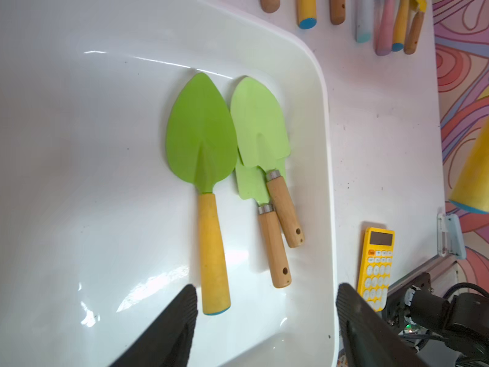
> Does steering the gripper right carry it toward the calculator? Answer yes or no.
yes
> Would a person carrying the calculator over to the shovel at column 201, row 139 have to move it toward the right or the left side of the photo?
left
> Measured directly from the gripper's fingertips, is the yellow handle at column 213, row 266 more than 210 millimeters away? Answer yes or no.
no
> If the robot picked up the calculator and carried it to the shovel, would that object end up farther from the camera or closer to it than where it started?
closer
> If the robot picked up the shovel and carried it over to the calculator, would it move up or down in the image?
down
